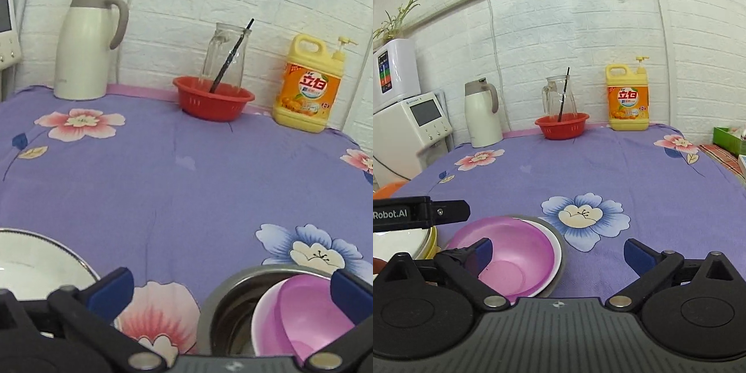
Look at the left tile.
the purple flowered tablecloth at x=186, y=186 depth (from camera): 15.2 inches
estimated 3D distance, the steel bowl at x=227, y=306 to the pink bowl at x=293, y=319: 1.9 inches
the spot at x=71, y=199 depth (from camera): 12.7 inches
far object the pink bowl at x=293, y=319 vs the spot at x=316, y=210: the spot at x=316, y=210
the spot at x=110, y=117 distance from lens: 21.7 inches
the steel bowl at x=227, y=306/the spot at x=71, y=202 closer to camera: the steel bowl at x=227, y=306
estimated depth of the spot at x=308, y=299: 7.5 inches
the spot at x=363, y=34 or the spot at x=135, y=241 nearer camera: the spot at x=135, y=241
